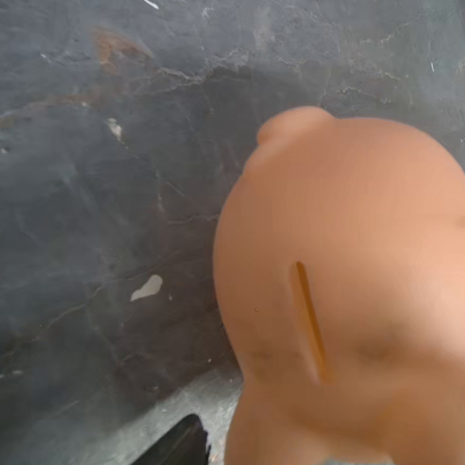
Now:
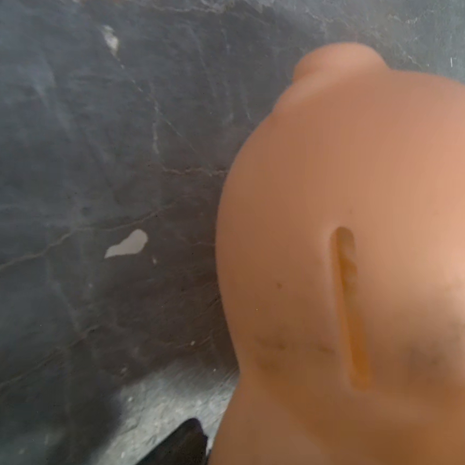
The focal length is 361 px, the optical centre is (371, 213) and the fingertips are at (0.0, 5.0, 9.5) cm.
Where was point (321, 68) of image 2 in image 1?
[276, 133]
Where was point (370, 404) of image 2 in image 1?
[336, 393]
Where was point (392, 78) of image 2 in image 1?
[335, 130]
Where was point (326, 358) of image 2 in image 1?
[298, 362]
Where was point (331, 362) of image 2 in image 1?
[302, 364]
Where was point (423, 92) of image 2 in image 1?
[359, 141]
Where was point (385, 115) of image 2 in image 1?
[324, 164]
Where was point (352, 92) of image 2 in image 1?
[301, 150]
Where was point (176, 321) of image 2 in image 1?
[193, 344]
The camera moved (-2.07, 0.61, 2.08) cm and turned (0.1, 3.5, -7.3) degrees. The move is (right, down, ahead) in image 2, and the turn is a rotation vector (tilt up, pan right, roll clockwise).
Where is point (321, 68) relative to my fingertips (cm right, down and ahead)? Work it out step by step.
Same point in image 1: (276, 133)
Lens distortion: small
Without the rotation = (276, 133) rotated by (-0.1, -3.5, 7.3) degrees = (263, 119)
Shift in x = 263 − 321 = -58 px
Pixels from centre = 263 − 371 = -108 px
Depth = (focal length × move right − pixels from centre × move ahead) / shift = (361 × (-2.07) − (-108) × 2.08) / (-58) = (-747.27 − (-224.64)) / (-58) = -522.63 / (-58) = 9.0 cm
Right of the camera ≈ -1.2 cm
Down from the camera ≈ -3.4 cm
From the fingertips = (right, down, depth) − fingertips = (-1.2, -3.4, 9.0) − (0.0, 5.0, 9.5) = (-1.2, -8.4, -0.5) cm
Would closing now pinch that exact spot? no
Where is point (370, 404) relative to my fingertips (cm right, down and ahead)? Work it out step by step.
Same point in image 1: (336, 393)
Lens distortion: small
Without the rotation = (336, 393) rotated by (-0.1, -3.5, 7.3) degrees = (291, 388)
Shift in x = 291 − 370 = -79 px
Pixels from centre = 291 − 371 = -80 px
Depth = (focal length × move right − pixels from centre × move ahead) / shift = (361 × (-2.07) − (-80) × 2.08) / (-79) = (-747.27 − (-166.4)) / (-79) = -580.87 / (-79) = 7.4 cm
Right of the camera ≈ 0.0 cm
Down from the camera ≈ 3.6 cm
From the fingertips = (right, down, depth) − fingertips = (0.0, 3.6, 7.4) − (0.0, 5.0, 9.5) = (0.0, -1.4, -2.1) cm
Would closing now pinch that exact spot? no
